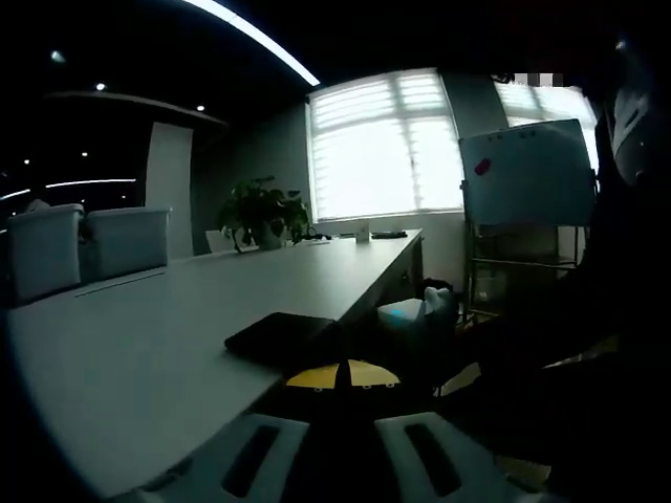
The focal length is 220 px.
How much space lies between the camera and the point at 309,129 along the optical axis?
8.126 ft

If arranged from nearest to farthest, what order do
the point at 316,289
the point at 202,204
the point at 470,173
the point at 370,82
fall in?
the point at 316,289, the point at 470,173, the point at 370,82, the point at 202,204

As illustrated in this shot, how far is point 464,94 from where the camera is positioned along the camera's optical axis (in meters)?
1.713

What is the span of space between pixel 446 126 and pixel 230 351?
100.68 inches

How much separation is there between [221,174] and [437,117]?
10.603 ft

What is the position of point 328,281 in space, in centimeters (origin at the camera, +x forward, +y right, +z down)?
(28.3, -1.7, 3.4)

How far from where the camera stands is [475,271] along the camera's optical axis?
1512 millimetres

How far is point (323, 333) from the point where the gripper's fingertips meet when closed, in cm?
0.9

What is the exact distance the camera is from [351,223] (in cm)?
236.4

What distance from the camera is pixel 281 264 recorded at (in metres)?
0.462

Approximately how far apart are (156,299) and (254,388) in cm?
26.9

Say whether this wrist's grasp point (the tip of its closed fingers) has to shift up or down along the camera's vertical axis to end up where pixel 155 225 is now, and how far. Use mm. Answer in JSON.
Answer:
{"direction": "up", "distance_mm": 166}

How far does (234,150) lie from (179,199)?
1176 mm

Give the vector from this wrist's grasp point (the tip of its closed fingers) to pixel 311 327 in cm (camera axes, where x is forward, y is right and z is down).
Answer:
(0.5, -1.6, -0.6)

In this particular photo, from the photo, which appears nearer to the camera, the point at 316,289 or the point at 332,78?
the point at 316,289

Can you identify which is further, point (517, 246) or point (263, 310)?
point (517, 246)

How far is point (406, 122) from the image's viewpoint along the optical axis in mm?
2041

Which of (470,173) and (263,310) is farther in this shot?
(470,173)

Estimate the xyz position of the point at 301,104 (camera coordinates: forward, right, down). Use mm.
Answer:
(2454, -548, -2022)

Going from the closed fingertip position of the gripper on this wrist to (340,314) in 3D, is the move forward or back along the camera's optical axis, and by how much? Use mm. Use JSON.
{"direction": "forward", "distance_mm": 46}

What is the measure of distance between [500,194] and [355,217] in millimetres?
1555

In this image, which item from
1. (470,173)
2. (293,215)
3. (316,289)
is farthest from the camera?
(470,173)

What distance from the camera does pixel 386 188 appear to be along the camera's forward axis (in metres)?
2.235

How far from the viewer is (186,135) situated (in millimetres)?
2337

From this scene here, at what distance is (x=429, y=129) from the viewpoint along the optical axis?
77.24 inches

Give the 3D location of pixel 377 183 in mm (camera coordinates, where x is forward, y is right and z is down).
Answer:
(2262, 380, -754)

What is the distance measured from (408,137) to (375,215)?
3.062ft
